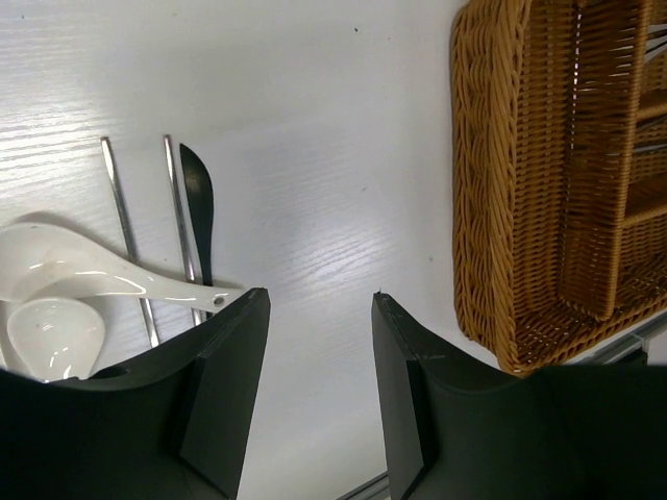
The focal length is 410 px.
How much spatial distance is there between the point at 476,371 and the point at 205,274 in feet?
0.67

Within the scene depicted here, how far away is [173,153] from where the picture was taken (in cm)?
22.5

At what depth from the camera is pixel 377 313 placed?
13.0 cm

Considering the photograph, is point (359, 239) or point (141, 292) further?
point (359, 239)

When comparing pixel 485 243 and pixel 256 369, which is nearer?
pixel 256 369

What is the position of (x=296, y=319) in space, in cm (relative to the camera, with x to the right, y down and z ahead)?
(-2.6, 4.6, 28.9)

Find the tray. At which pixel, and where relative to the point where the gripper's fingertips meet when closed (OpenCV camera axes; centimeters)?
(479, 208), offset (11.0, -4.8, 14.0)

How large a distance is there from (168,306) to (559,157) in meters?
0.33

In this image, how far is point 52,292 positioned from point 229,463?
171 millimetres

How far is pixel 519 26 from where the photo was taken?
22.4 cm

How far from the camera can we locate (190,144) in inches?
8.94

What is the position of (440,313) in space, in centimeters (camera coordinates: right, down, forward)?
(9.1, 5.0, 34.8)

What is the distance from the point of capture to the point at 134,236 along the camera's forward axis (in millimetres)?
228

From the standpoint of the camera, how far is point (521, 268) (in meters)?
0.37

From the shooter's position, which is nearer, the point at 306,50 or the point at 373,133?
the point at 306,50

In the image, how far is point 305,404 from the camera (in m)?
0.31

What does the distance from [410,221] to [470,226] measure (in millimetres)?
45

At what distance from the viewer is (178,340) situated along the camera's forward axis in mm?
96
